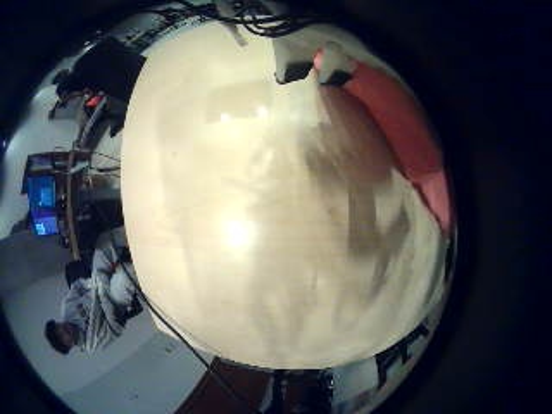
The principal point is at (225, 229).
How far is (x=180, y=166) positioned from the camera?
0.405ft

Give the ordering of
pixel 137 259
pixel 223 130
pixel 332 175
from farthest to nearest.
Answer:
pixel 137 259 → pixel 223 130 → pixel 332 175

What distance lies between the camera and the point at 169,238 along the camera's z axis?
0.482ft

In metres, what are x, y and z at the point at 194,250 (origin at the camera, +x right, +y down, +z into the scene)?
(-0.034, 0.023, 0.136)

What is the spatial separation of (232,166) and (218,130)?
0.132ft

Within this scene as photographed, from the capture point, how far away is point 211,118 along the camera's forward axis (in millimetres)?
100

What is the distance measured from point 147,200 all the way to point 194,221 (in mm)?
82

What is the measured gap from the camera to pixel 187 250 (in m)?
0.140

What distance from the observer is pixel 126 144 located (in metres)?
0.160

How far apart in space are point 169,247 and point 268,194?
126mm

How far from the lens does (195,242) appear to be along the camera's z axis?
0.434 feet

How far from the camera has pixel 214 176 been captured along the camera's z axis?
4.37 inches

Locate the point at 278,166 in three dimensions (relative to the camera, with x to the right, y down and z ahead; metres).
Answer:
(0.041, -0.049, 0.089)

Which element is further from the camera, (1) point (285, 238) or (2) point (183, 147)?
(2) point (183, 147)

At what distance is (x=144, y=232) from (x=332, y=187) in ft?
0.722

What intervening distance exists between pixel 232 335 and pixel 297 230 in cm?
15.7

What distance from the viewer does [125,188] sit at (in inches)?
6.85

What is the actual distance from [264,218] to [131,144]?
22.9 centimetres

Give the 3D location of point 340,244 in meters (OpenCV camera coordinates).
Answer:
(0.091, 0.011, 0.080)

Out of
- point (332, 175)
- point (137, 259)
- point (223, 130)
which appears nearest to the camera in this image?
point (332, 175)

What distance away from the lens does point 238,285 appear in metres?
0.122

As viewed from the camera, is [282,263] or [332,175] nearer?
[332,175]

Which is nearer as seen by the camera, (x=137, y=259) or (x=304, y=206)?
(x=304, y=206)
